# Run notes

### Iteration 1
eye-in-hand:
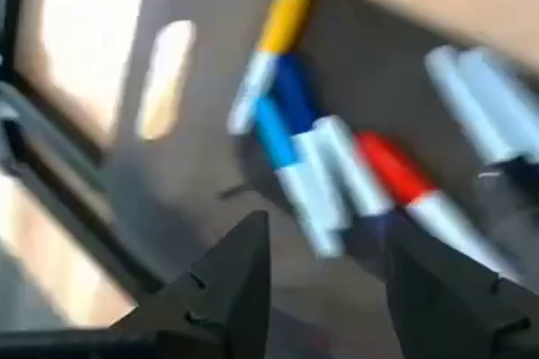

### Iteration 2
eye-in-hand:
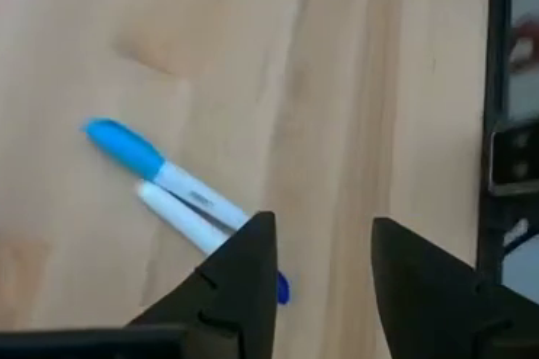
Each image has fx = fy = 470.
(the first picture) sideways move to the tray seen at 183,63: left by 7.2 cm
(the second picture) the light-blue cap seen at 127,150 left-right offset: left by 8.4 cm
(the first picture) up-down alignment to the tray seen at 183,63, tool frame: up by 1.1 cm
